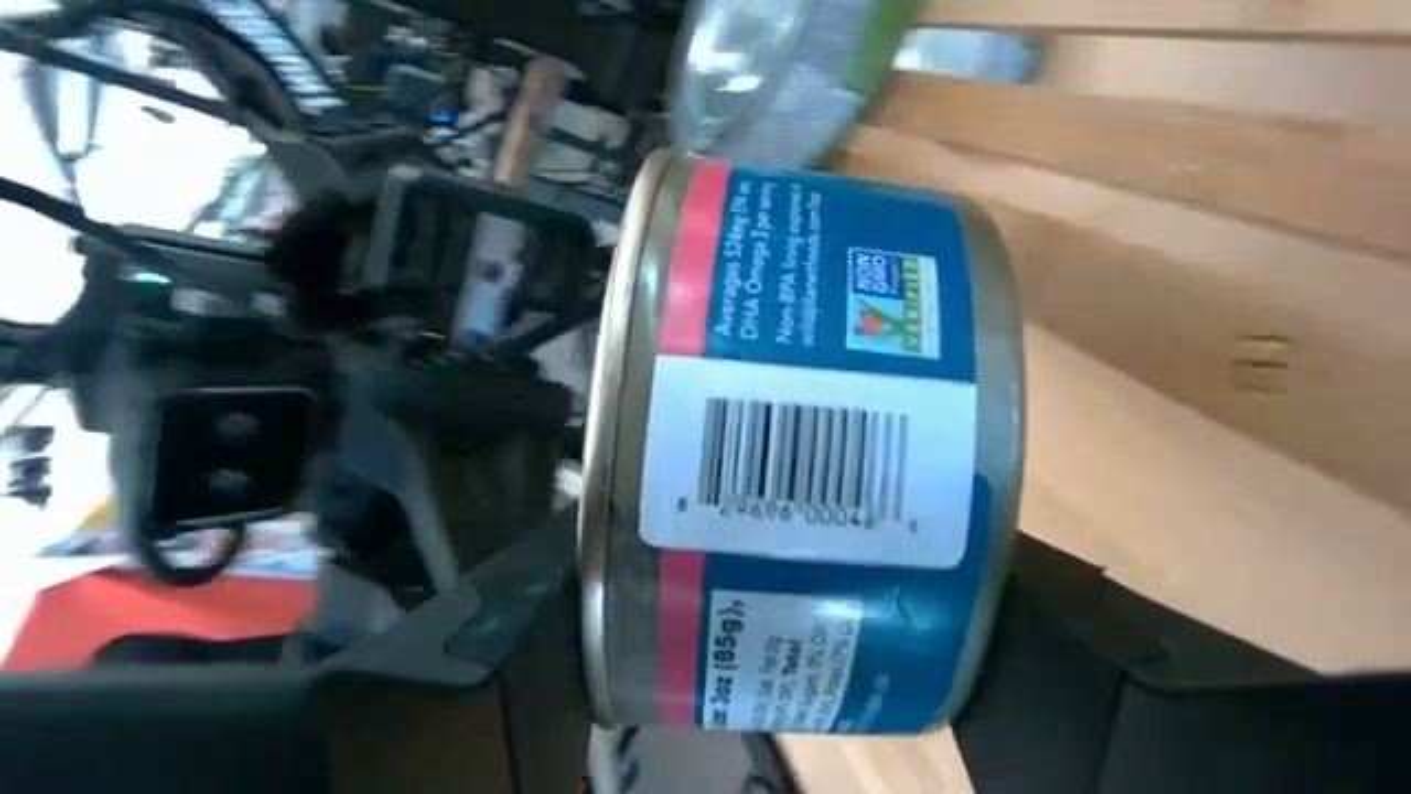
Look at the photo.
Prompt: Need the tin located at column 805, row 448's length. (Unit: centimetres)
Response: The overall length of the tin located at column 805, row 448 works out to 6.9cm.

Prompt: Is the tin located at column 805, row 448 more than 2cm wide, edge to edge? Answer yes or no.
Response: Yes

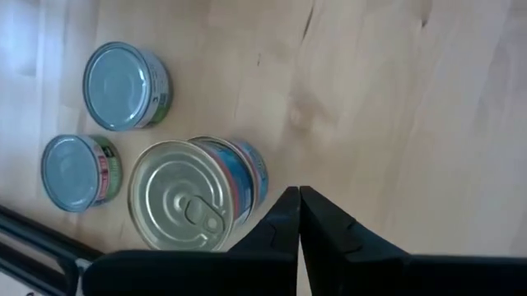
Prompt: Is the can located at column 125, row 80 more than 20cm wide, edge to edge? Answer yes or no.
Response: No

